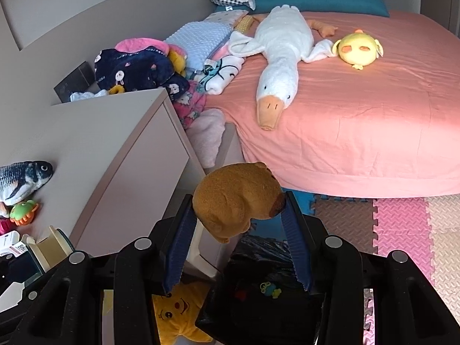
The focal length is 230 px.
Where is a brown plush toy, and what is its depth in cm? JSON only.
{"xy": [235, 202], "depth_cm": 10.1}
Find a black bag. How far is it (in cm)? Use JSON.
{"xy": [268, 313], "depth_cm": 63.3}
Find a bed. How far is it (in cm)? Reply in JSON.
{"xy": [408, 114], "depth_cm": 61.9}
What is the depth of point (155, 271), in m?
0.07
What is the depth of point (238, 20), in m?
1.32
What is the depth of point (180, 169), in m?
0.47
